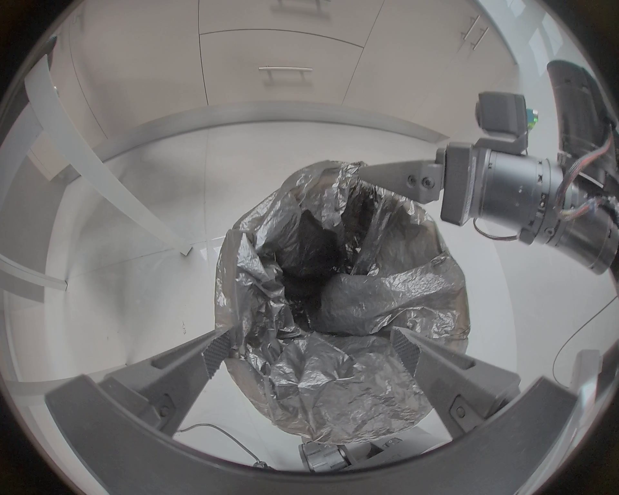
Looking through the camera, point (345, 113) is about 0.568 meters away.
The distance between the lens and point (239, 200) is 0.398 meters.
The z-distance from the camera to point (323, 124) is 0.597 meters.
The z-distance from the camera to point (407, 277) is 0.143 meters.
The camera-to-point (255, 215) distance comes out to 0.125 meters.
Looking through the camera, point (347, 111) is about 0.554 meters away.
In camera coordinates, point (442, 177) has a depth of 0.081 meters.
